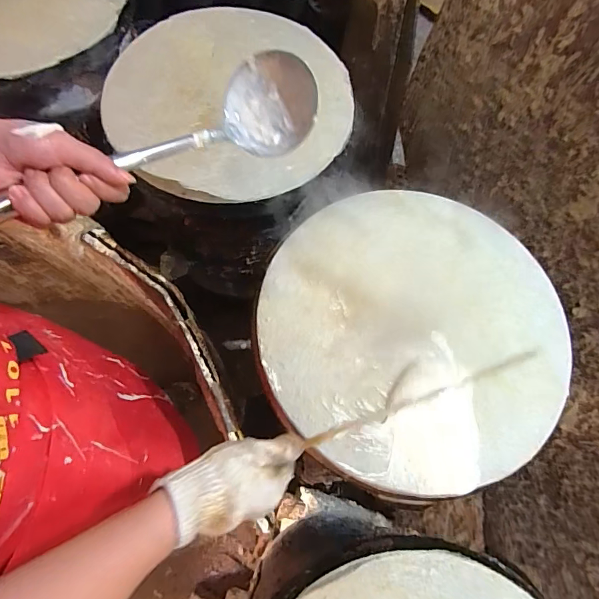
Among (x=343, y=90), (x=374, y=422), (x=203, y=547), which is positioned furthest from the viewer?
(x=203, y=547)

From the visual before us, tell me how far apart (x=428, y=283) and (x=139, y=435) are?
446mm

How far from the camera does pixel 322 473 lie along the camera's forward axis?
36.50 inches

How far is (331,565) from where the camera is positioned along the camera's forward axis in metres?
0.442

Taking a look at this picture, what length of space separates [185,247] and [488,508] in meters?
0.858

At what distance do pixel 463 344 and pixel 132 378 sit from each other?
52.2cm

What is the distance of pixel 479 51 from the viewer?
1073 mm

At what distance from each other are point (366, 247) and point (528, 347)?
230 mm

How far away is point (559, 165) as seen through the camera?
793 mm

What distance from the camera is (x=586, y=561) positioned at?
688mm

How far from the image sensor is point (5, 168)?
0.301m

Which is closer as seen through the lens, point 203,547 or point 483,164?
point 483,164

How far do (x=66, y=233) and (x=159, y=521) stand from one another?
1.548ft

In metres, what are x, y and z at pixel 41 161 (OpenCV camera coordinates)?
(-0.195, -0.104, 0.305)

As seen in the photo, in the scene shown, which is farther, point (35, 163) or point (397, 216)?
point (397, 216)

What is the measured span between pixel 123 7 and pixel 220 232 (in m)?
0.425

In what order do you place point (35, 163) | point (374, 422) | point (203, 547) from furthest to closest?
point (203, 547), point (374, 422), point (35, 163)

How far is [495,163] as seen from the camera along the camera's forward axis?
989 mm

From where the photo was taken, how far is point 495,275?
568mm

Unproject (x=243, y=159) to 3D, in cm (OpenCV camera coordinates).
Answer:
(-8.2, -20.5, 60.5)

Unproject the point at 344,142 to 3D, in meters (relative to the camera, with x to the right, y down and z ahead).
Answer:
(0.067, -0.241, 0.644)

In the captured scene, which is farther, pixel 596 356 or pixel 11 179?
pixel 596 356

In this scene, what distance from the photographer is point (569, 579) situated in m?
0.718
